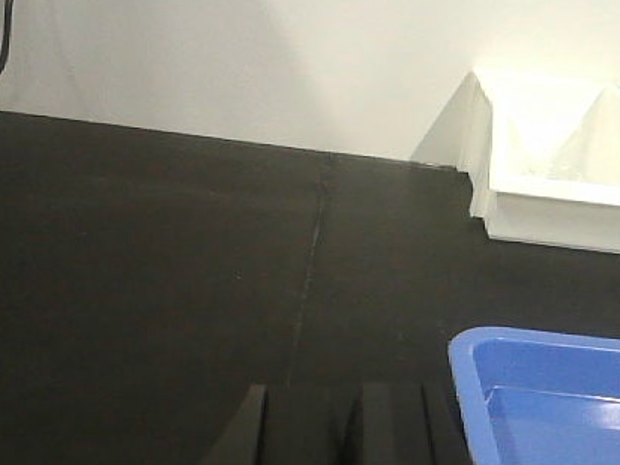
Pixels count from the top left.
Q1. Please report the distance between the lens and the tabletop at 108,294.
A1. Maybe 51cm.

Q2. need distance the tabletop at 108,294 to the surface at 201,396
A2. ~13cm

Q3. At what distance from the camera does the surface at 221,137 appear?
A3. Roughly 84cm.

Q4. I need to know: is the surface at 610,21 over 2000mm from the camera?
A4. No

